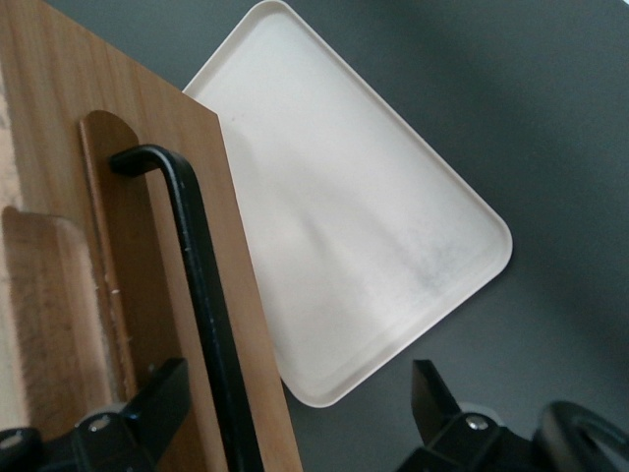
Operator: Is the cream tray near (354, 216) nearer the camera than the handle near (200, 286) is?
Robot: No.
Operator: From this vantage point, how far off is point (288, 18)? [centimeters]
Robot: The z-distance from the camera to point (288, 18) is 41.7 centimetres.
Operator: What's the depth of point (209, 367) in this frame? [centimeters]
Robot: Measured from the camera, point (209, 367) is 14.2 centimetres away.
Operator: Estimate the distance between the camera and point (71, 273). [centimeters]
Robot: Point (71, 273) lies at roughly 13.9 centimetres from the camera.
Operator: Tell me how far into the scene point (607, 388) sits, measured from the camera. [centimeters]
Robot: The depth at point (607, 388) is 31.7 centimetres.
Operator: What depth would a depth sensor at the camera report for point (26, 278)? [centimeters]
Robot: Point (26, 278) appears at a camera distance of 12.6 centimetres.
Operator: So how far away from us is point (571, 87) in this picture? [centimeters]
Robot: Point (571, 87) is at a depth of 32.7 centimetres.
